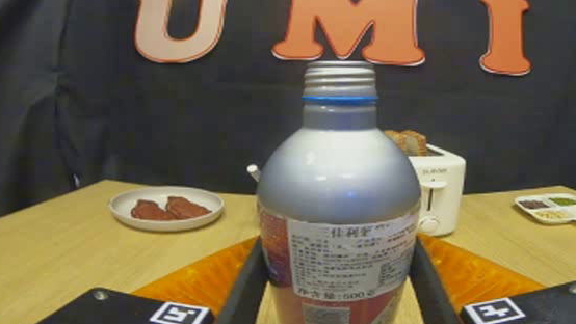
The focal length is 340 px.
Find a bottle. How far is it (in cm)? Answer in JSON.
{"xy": [337, 221], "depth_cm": 10.5}
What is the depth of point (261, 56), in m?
0.84
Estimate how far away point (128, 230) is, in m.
0.46
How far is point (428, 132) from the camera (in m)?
0.82
